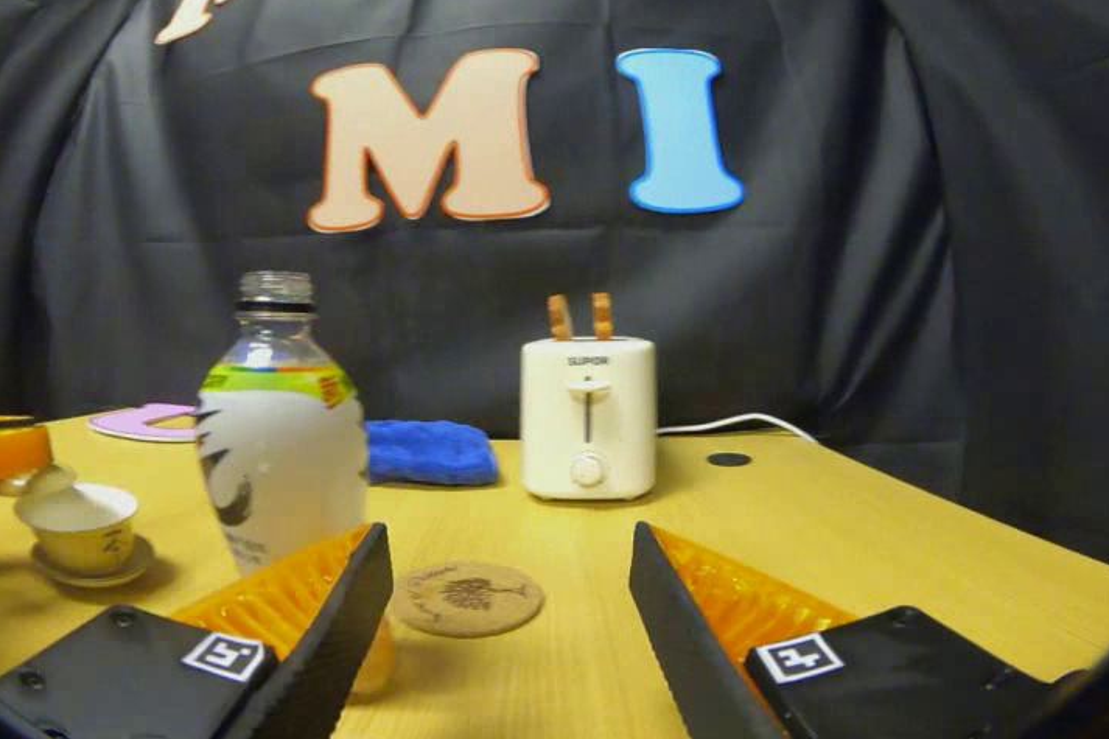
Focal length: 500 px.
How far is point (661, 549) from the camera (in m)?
0.127
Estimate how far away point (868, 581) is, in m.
0.236
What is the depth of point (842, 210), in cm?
68.7
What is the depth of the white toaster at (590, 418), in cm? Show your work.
Real size ≈ 13.3 cm
Edges: (521, 418), (655, 418)
Size in pixels = 655 − 521 = 134 px
Depth = focal length × real size / size in pixels = 500 × 13.3 / 134 = 49.6 cm
